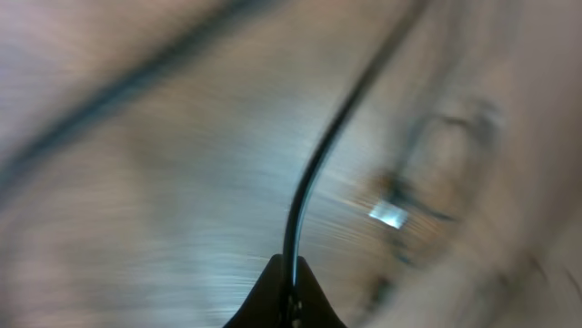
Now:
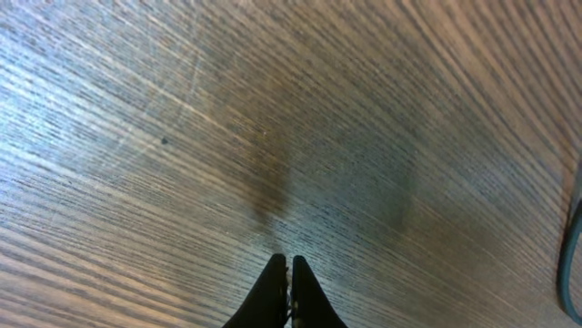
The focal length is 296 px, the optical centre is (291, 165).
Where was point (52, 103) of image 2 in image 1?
out of view
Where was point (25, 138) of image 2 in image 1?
out of view
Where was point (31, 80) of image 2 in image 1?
out of view
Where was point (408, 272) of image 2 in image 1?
[87, 265]
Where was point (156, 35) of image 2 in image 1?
out of view
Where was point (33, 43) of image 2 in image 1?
out of view
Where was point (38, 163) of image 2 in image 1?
out of view
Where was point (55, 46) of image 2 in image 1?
out of view
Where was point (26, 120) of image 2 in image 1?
out of view
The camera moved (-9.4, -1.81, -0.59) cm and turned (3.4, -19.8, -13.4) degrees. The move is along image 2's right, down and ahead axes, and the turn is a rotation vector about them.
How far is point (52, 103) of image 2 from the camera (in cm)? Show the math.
Match in image 1: out of view, so can't triangulate
Estimated depth: about 7.6 cm
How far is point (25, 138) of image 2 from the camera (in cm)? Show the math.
Match in image 1: out of view, so can't triangulate
Estimated depth: about 7.9 cm
